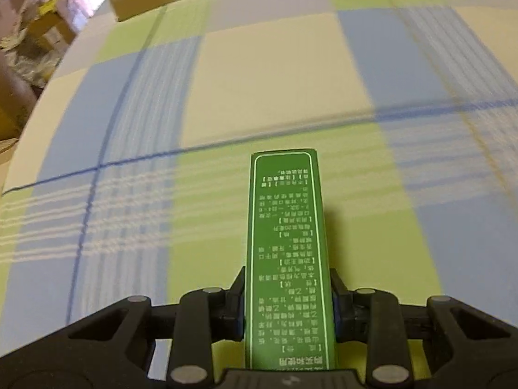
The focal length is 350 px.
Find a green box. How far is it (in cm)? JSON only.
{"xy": [291, 333], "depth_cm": 9.7}
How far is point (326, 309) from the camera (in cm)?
10.0
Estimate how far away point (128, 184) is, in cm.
23.0
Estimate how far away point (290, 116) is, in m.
0.25
